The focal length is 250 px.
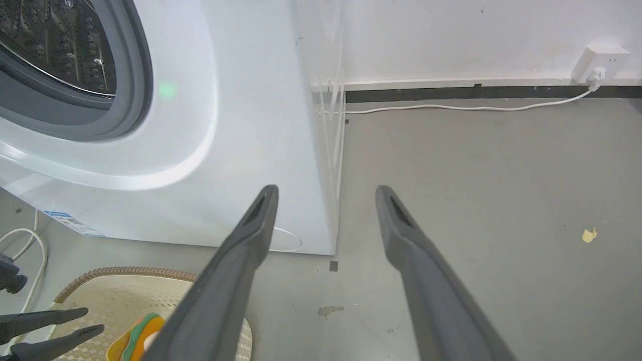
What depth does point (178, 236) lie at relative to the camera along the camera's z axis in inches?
19.02

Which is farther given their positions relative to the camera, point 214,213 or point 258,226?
point 214,213

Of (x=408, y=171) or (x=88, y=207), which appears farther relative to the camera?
(x=408, y=171)

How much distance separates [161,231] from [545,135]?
937 millimetres

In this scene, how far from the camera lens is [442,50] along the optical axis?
64.8 centimetres

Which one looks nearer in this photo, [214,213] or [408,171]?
[214,213]

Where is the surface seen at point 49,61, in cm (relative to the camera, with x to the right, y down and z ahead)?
(-40.0, -17.3, 34.2)

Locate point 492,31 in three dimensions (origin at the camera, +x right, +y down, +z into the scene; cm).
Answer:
(43.5, -36.4, 59.3)

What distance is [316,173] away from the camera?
10.85 inches

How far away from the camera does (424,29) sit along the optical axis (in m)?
0.616

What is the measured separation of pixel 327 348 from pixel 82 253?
0.620 meters

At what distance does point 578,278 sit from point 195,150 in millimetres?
661

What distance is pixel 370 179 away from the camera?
2.006ft

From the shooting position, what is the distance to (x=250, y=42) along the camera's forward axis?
0.171m

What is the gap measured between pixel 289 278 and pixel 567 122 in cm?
82.1

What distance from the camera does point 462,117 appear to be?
0.696 meters

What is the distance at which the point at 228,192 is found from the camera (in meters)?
0.329
